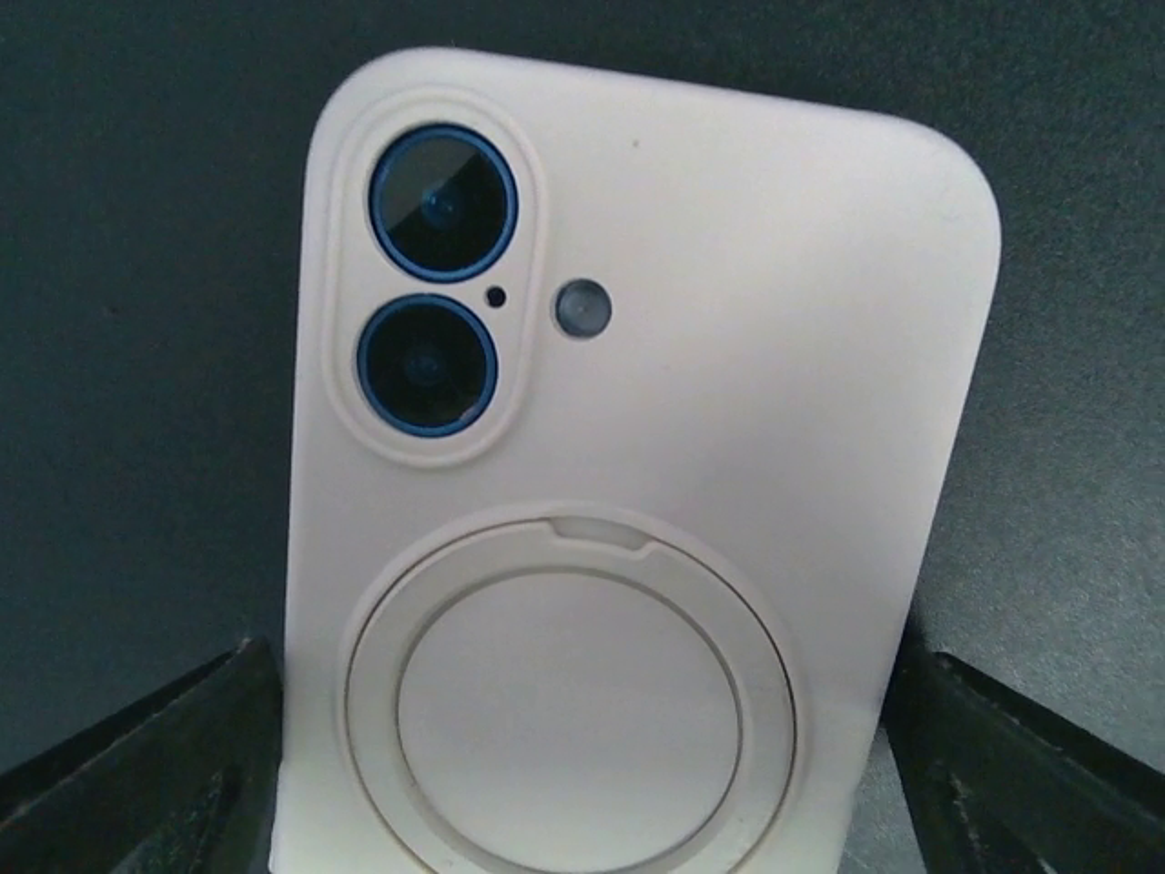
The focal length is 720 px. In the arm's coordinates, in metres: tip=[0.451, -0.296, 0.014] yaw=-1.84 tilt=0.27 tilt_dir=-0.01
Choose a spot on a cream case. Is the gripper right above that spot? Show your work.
Cream case: at (730, 365)
Where the gripper would land: (589, 689)
Offset right in the image ≈ 0.016 m
Offset up in the image ≈ 0.044 m
Image right, in the arm's axes = (cos(yaw), sin(yaw)) = (cos(-1.84), sin(-1.84)) = (-0.266, -0.964)
Image up, in the arm's axes = (-sin(yaw), cos(yaw)) = (0.964, -0.266)
Move = offset right × image right + offset up × image up = 0.016 × (-0.266, -0.964) + 0.044 × (0.964, -0.266) = (0.038, -0.027) m
Target = tip + move = (0.451, -0.296) + (0.038, -0.027) = (0.489, -0.323) m
Distance to move = √(0.038² + (-0.027)²) = 0.047 m
Lined up (within 0.02 m)? 0.047 ≥ 0.02, so no
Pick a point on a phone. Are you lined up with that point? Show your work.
Phone: at (441, 203)
Where the gripper would land: (589, 689)
Offset right in the image ≈ -0.015 m
Offset up in the image ≈ 0.061 m
Image right, in the arm's axes = (cos(yaw), sin(yaw)) = (cos(-1.84), sin(-1.84)) = (-0.266, -0.964)
Image up, in the arm's axes = (-sin(yaw), cos(yaw)) = (0.964, -0.266)
Move = offset right × image right + offset up × image up = -0.015 × (-0.266, -0.964) + 0.061 × (0.964, -0.266) = (0.063, -0.002) m
Target = tip + move = (0.451, -0.296) + (0.063, -0.002) = (0.514, -0.298) m
Distance to move = √(0.063² + (-0.002)²) = 0.063 m
Lined up (within 0.02 m)? 0.063 ≥ 0.02, so no
